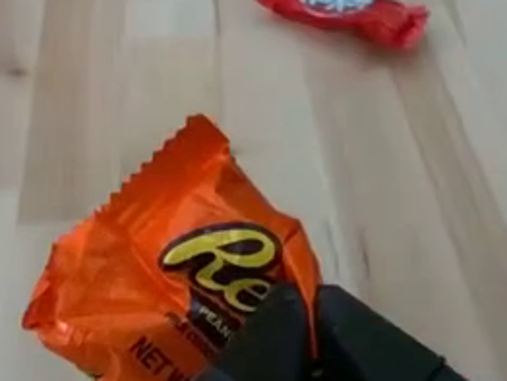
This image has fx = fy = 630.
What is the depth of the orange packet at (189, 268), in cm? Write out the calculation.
Actual span ≈ 4.4 cm
Edge pixels: (82, 368), (265, 199)
Span in the image = sqrt((265 - 82)^2 + (368 - 199)^2) = 249 px
Depth = focal length * actual span / span in the image = 630 * 4.4 / 249 = 11.1 cm
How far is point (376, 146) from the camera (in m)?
0.287
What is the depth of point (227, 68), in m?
0.316
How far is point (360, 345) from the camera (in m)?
0.081
